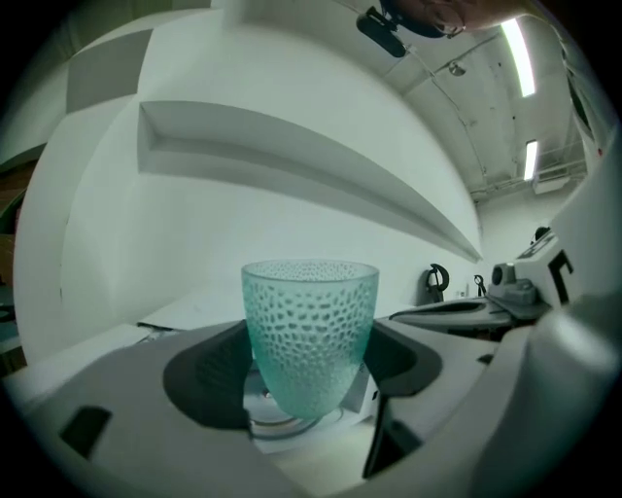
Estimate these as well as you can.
Input: If I'm looking through this camera, how far away is pixel (x=229, y=200) in m?
Output: 0.396
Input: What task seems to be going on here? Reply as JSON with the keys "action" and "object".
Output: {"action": "gripping", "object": "cup"}
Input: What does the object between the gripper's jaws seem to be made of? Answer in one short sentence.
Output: It seems to be made of translucent glass or plastic.
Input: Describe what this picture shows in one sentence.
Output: A fisheye view shows a gripper's jaws around a translucent teal cup with a dimpled texture, in a room with white walls and strip lights on the ceiling.
Input: Does the camera see pixel (x=388, y=157) from a shorter distance than pixel (x=424, y=323)?
Output: nope
Input: What's the depth of the cup at (x=308, y=332) in this frame in m?
Output: 0.049
